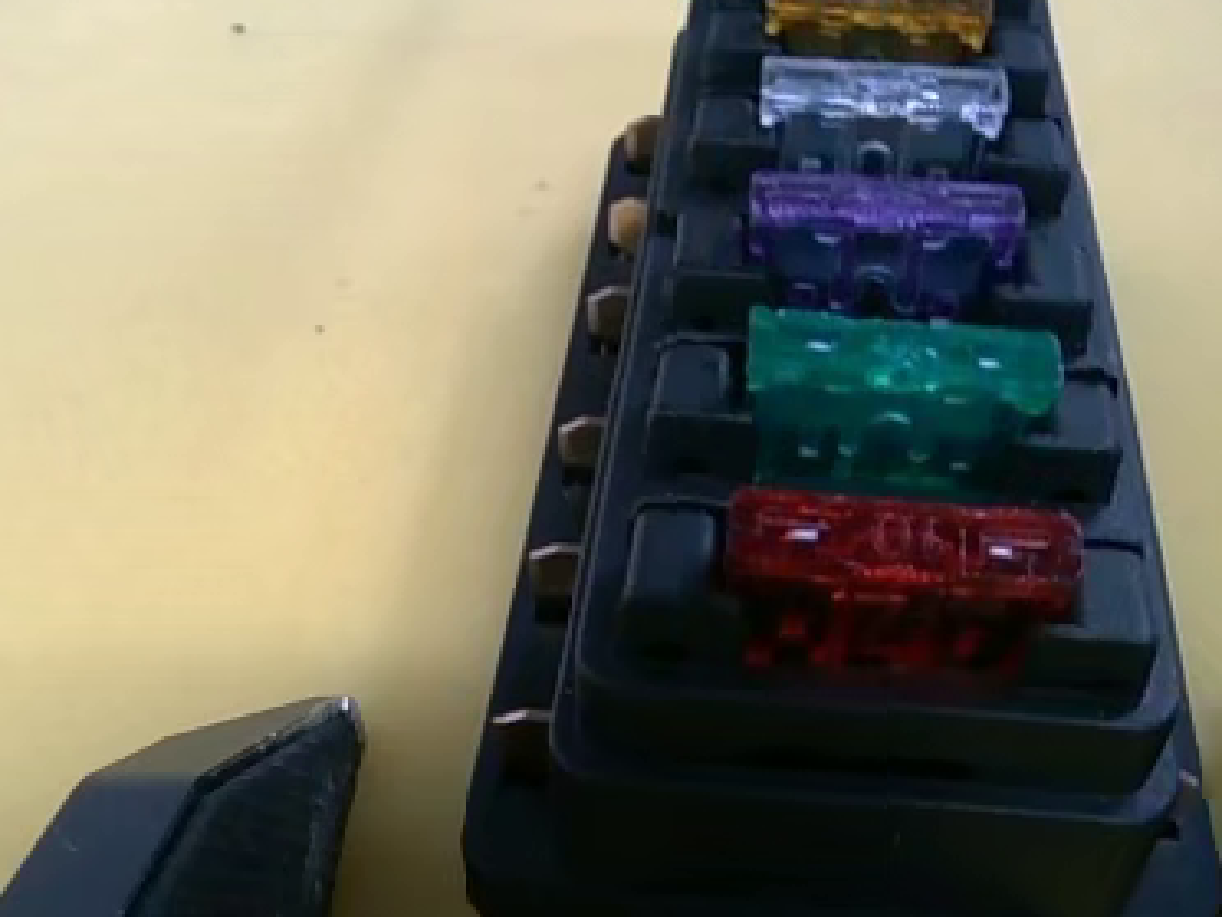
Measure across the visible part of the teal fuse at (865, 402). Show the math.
Physical size ≈ 2.0 cm
Opposite edges: (750, 393), (1045, 418)
Size in pixels = √((1045 − 750)² + (418 − 393)²) = 296 px
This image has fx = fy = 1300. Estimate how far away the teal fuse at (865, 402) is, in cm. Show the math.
Depth = focal length × physical size / size in pixels = 1300 × 2.0 / 296 = 8.8 cm
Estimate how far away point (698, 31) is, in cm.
13.1
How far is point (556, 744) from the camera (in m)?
0.083
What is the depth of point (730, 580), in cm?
7.8
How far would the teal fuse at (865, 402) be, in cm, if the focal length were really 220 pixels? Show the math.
Depth = focal length × physical size / size in pixels = 220 × 2.0 / 296 = 1.5 cm
